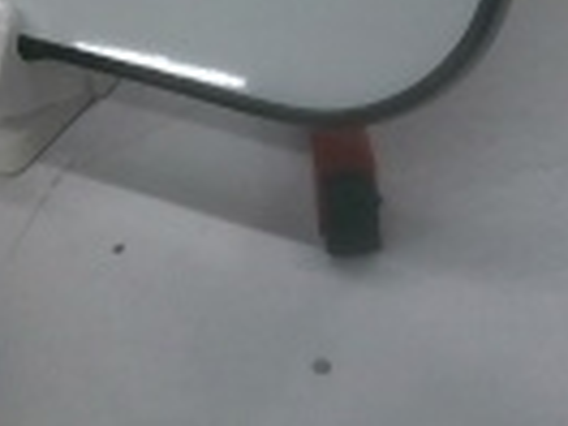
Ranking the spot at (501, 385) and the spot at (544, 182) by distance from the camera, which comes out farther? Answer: The spot at (544, 182).
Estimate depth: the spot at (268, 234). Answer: About 0.176 m.
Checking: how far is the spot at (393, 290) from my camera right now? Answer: About 0.165 m.
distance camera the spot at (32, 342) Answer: About 0.163 m.
